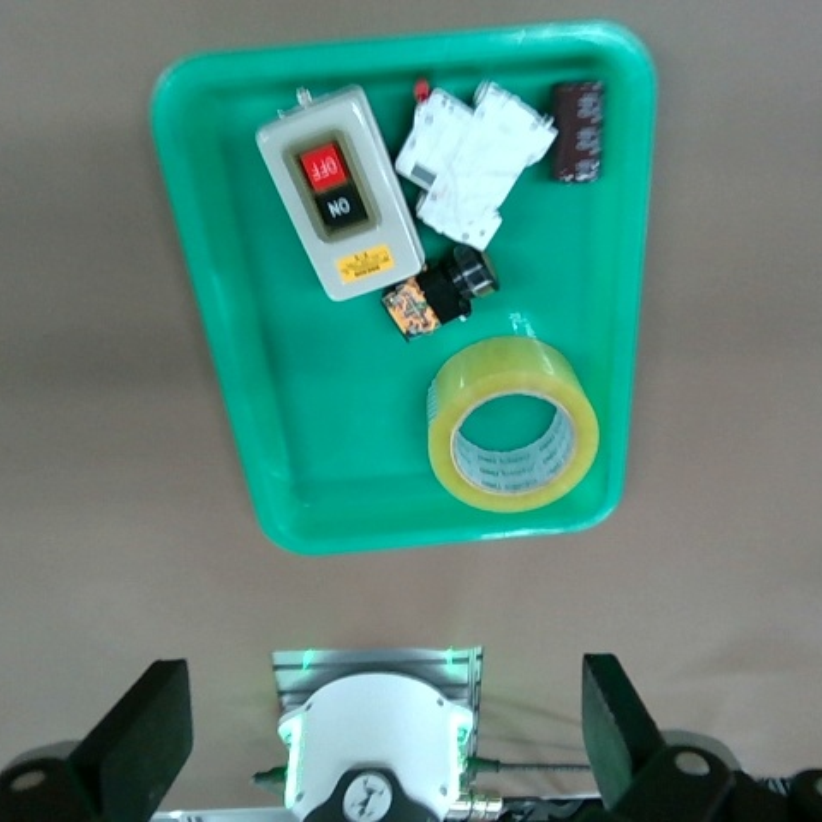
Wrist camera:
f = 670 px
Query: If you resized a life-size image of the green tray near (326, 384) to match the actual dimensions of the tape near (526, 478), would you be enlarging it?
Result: no
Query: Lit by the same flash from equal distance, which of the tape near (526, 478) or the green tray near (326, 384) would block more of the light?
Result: the green tray
